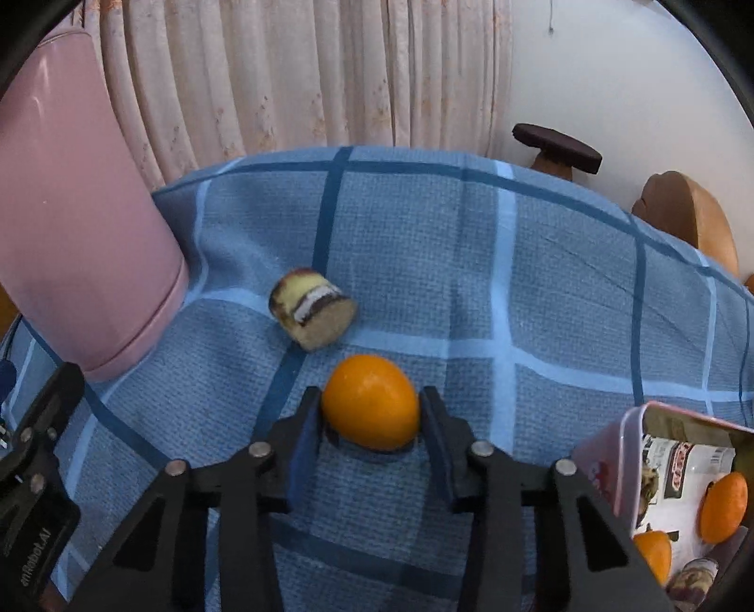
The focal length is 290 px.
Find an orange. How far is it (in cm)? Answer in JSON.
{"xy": [370, 407], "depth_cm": 9.9}
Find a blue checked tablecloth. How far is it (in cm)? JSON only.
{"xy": [542, 263], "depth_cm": 13.6}
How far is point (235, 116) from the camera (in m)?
0.628
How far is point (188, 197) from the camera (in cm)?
17.8
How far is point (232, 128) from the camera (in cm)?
63.4
